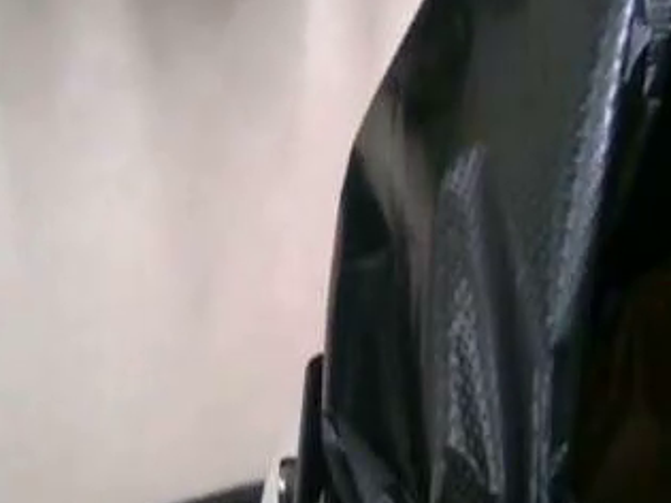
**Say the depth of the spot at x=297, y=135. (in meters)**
0.433 meters.

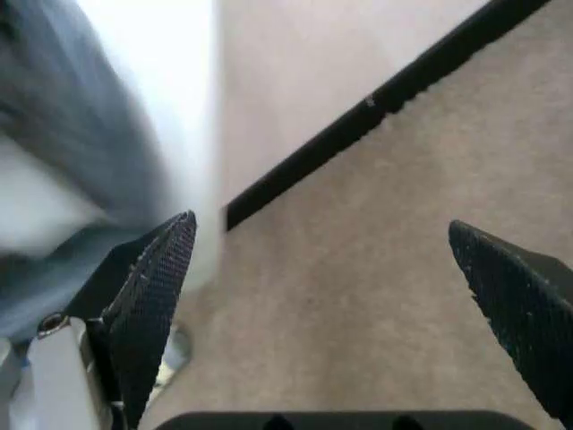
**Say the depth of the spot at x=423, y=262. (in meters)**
0.387 meters.

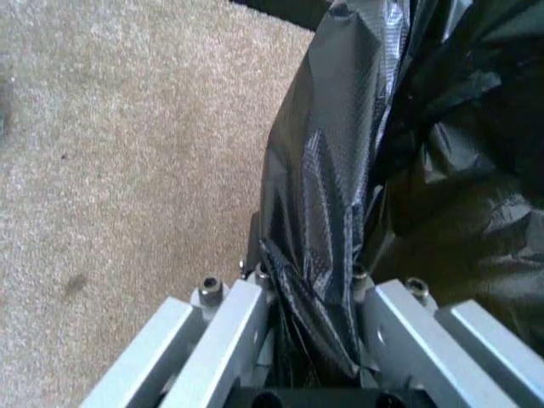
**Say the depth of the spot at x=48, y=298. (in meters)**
0.247 meters.

